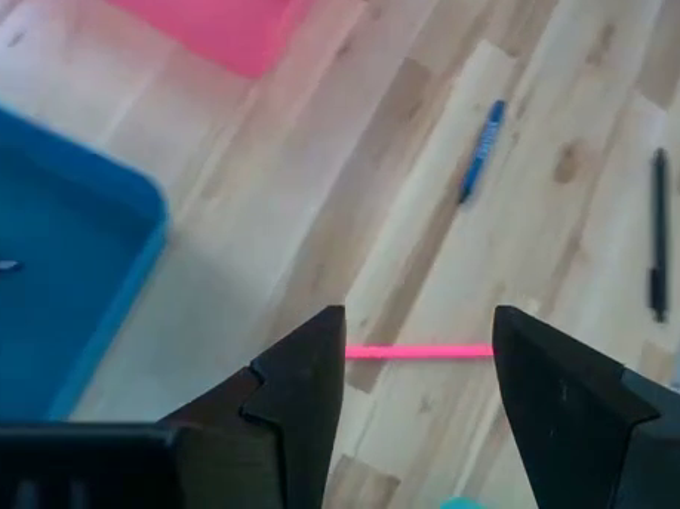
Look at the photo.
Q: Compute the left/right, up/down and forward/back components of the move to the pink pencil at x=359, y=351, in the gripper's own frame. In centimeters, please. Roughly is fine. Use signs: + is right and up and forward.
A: [-3, -12, 18]
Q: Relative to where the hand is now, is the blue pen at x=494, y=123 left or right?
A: right
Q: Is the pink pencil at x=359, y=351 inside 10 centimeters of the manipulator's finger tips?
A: No
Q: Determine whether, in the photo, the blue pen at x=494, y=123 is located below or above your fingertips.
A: Above
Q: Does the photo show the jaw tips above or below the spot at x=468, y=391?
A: Above
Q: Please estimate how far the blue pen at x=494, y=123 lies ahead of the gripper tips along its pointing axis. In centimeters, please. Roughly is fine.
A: 28
